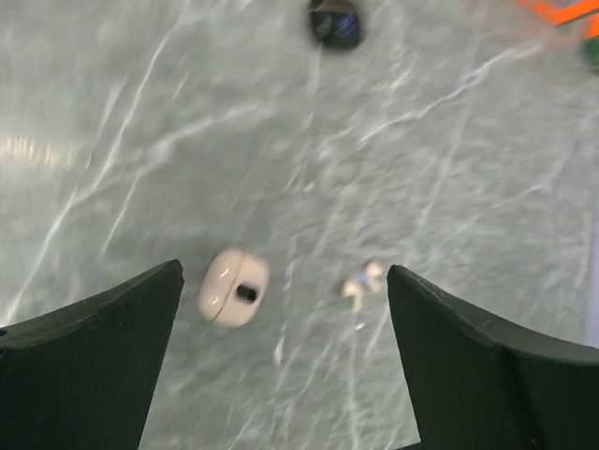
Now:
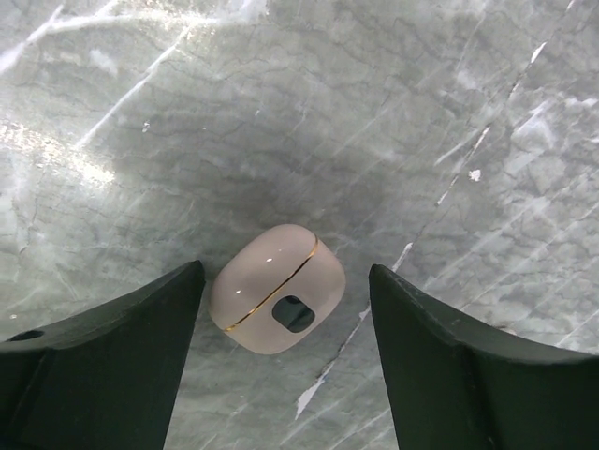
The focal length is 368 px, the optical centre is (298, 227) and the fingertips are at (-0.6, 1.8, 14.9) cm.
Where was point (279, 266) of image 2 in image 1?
[228, 272]
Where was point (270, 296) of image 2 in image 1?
[230, 292]
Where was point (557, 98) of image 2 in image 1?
[329, 137]
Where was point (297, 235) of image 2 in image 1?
[231, 254]
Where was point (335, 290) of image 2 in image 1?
[262, 274]
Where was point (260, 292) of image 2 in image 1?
[223, 291]
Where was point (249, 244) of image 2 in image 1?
[208, 269]
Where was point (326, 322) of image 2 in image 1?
[268, 300]
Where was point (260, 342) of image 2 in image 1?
[235, 318]
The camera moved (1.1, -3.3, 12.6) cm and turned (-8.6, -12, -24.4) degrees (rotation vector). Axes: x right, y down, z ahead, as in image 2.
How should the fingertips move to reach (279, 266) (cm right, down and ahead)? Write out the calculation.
Match in image 1: (228, 272)
Lens distortion: small
Without the rotation = (228, 272) rotated by (8.6, 12, 24.4) degrees = (303, 202)
Shift in y = 202 − 266 = -64 px
Pixels from centre = 202 − 227 = -25 px
Depth = (focal length × move down − pixels from centre × move ahead) / shift = (368 × (-3.3) − (-25) × 12.6) / (-64) = (-1214.4 − (-315)) / (-64) = -899.4 / (-64) = 14.1 cm
Right of the camera = (x − centre x) × depth / focal length = (279 − 298) × 14.1 / 368 = -0.7 cm
Down from the camera = (y − centre y) × depth / focal length = (266 − 227) × 14.1 / 368 = 1.5 cm
From the fingertips = (right, down, depth) − fingertips = (-0.7, 1.5, 14.1) − (-0.6, 1.8, 14.9) = (-0.1, -0.3, -0.8) cm
Is that point where the fingertips would close? yes
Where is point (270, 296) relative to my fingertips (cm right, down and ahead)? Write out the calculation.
Match in image 1: (230, 292)
Lens distortion: small
Without the rotation = (230, 292) rotated by (8.6, 12, 24.4) degrees = (297, 220)
Shift in y = 220 − 296 = -76 px
Pixels from centre = 220 − 227 = -7 px
Depth = (focal length × move down − pixels from centre × move ahead) / shift = (368 × (-3.3) − (-7) × 12.6) / (-76) = (-1214.4 − (-88.2)) / (-76) = -1126.2 / (-76) = 14.8 cm
Right of the camera = (x − centre x) × depth / focal length = (270 − 298) × 14.8 / 368 = -1.1 cm
Down from the camera = (y − centre y) × depth / focal length = (296 − 227) × 14.8 / 368 = 2.8 cm
From the fingertips = (right, down, depth) − fingertips = (-1.1, 2.8, 14.8) − (-0.6, 1.8, 14.9) = (-0.5, 1.0, -0.1) cm
Is that point where the fingertips would close? yes
